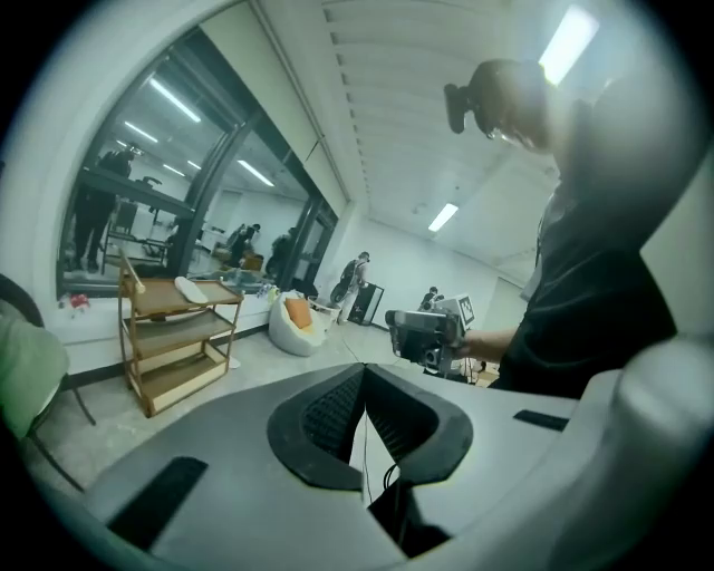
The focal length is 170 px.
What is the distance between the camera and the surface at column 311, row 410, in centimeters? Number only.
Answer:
6.0
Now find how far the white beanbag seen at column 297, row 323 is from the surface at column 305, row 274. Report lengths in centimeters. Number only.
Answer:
177.0
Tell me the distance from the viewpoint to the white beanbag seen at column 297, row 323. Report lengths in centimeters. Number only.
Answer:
180.0
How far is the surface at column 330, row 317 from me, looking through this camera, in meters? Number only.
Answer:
2.786
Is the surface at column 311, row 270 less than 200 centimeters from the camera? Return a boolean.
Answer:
False
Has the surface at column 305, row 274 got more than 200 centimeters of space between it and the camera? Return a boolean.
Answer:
True
